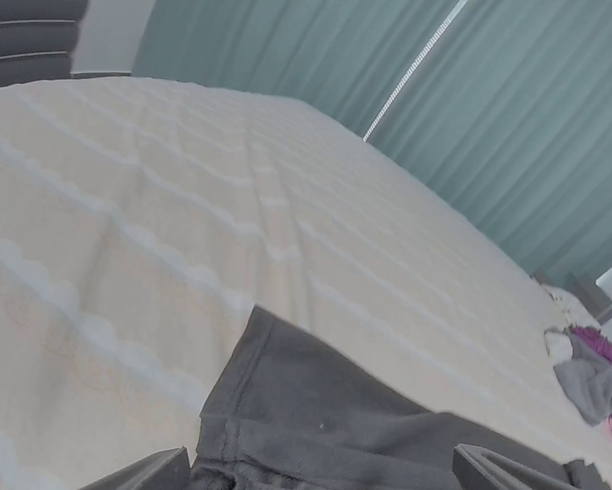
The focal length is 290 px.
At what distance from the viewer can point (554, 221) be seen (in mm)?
1338

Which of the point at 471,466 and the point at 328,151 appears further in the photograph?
the point at 328,151

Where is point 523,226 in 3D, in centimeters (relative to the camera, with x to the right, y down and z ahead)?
(121.8, -16.4, 141.2)

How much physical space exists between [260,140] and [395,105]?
46.64 inches

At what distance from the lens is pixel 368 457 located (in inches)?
4.94

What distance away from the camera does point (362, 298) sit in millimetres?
277

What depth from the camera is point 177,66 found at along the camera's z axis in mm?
1734

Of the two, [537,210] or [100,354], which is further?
[537,210]

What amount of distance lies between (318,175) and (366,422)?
0.421m

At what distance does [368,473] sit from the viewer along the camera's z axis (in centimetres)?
11.9

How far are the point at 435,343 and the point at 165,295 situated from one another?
26.6cm

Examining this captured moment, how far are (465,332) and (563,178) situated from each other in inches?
61.36

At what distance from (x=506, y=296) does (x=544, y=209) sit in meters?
1.153

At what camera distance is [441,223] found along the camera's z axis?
76.9cm

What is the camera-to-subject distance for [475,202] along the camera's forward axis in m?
1.452

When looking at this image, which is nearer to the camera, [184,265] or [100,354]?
[100,354]

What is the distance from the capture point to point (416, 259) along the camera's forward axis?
0.440 m

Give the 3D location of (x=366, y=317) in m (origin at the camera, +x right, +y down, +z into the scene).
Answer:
(0.055, 0.065, 0.255)

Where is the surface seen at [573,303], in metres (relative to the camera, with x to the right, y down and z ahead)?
(1.271, 0.205, 1.030)

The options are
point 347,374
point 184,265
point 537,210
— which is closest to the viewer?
point 347,374

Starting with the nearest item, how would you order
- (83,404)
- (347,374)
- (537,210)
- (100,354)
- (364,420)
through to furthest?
(83,404) < (100,354) < (364,420) < (347,374) < (537,210)

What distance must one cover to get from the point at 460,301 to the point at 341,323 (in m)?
0.275

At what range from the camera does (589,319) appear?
911mm
